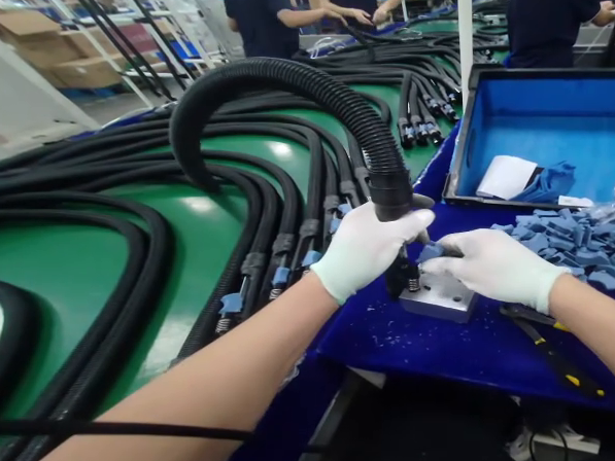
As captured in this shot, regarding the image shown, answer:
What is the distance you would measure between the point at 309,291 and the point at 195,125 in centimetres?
36.0

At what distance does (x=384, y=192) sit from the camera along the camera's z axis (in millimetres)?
322

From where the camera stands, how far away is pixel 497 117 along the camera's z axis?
0.725m

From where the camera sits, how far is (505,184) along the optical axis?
0.652m

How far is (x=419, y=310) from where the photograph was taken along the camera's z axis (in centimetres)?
39.7

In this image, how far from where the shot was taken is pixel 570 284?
0.210 metres

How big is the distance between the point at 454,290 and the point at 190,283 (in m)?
0.535

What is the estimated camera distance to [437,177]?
0.750m

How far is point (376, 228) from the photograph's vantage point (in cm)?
32.8

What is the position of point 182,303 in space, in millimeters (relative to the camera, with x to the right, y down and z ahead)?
(-200, 172, 708)

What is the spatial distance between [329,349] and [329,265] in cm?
17.4

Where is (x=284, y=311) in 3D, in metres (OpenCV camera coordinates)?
(-0.019, 0.094, 0.312)

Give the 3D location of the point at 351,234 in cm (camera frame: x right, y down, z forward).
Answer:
(4.1, 0.5, 33.4)

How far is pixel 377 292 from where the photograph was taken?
17.99 inches

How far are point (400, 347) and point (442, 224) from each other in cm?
26.3

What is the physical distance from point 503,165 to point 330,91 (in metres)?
0.544

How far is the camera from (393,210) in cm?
33.0
